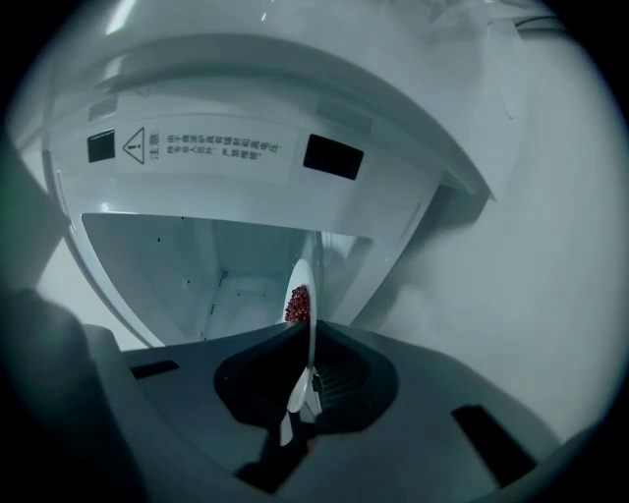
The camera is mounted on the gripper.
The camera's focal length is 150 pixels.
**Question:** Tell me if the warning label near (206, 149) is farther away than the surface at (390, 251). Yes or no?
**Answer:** No

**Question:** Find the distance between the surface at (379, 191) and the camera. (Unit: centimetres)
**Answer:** ~6 cm

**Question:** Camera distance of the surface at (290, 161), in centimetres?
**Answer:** ~5 cm

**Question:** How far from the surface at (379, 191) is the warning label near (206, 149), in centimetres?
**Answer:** ~7 cm

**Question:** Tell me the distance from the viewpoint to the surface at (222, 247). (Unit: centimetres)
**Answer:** ~33 cm

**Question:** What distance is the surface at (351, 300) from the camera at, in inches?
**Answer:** ~4 in

